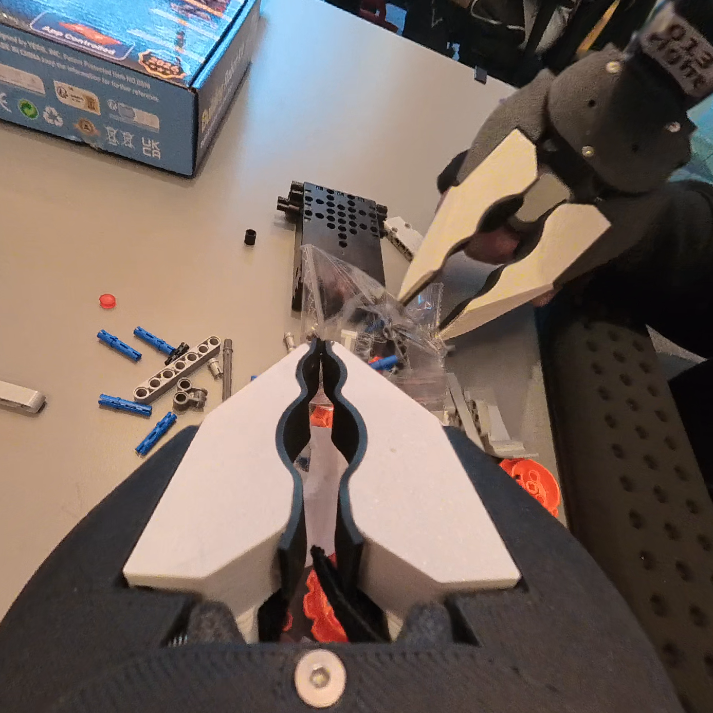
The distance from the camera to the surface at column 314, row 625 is 16 cm.
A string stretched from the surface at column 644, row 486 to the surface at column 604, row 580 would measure 24 cm.
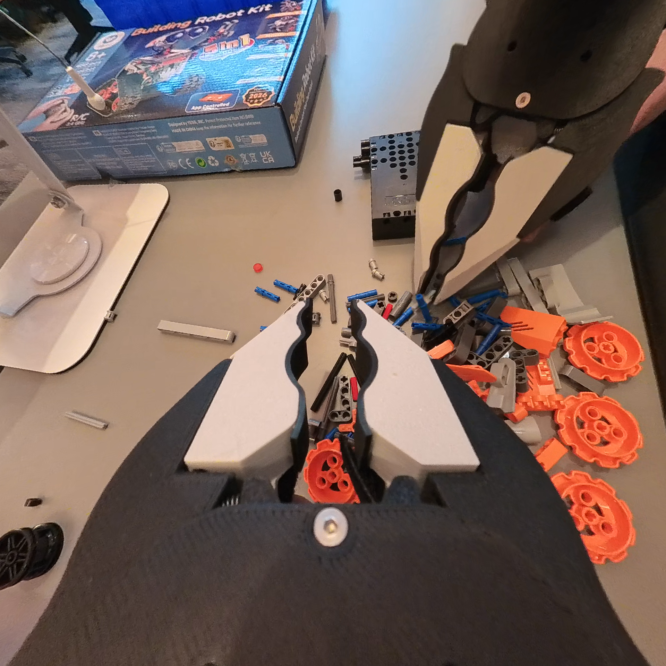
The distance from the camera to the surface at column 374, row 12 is 41 cm.
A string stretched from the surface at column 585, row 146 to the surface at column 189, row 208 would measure 33 cm.
